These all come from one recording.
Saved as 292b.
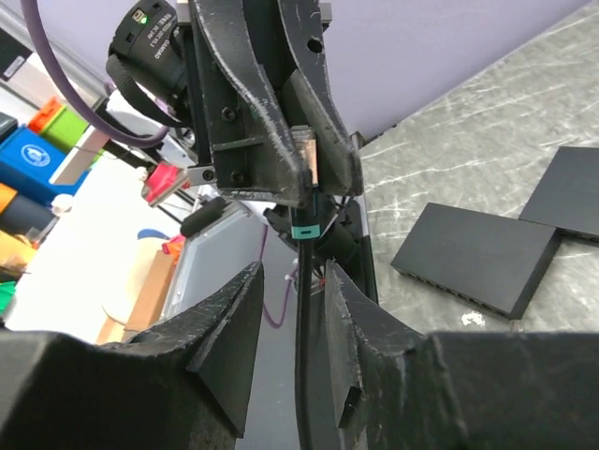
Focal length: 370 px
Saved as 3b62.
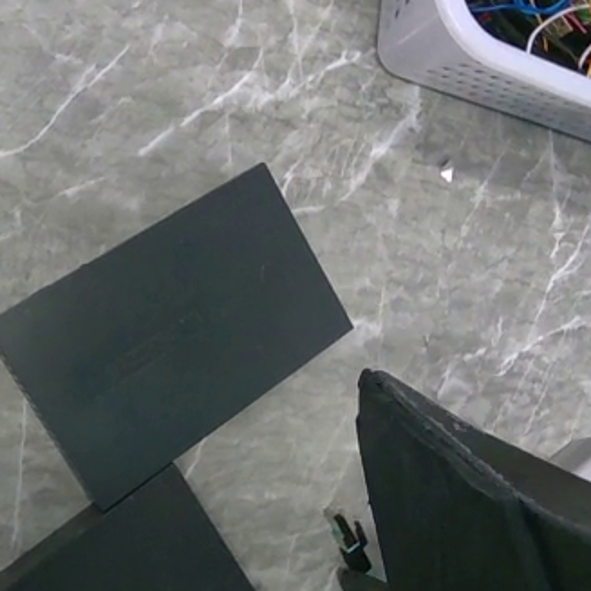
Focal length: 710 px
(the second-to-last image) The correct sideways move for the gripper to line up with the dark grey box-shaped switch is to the right.
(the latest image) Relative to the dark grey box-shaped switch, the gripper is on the right.
